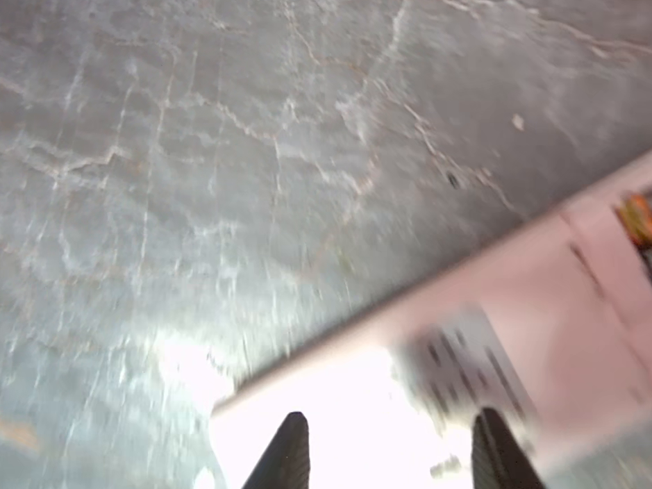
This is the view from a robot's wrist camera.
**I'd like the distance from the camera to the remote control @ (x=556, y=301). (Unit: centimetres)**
12.0

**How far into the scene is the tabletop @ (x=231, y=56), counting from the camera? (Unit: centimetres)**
15.5

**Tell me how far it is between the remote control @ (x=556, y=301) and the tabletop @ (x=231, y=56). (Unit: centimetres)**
12.3

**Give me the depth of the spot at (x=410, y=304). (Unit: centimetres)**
13.1

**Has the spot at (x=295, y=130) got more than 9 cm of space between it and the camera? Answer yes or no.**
Yes

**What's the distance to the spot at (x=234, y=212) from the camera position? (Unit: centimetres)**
15.9

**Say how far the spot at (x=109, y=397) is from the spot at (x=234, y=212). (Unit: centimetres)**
7.3

